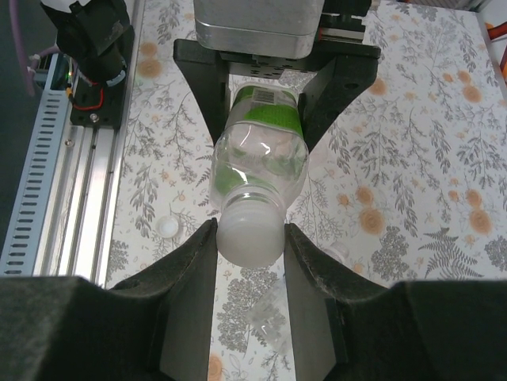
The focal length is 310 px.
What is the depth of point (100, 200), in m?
0.43
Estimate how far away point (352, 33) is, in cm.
15.5
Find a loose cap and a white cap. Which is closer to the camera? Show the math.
Loose cap: pixel (168, 228), depth: about 43.0 cm
White cap: pixel (249, 228), depth: about 14.6 cm
Compare the depths: 14.6 < 43.0
Closer to the camera: white cap
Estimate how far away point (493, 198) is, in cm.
53.3
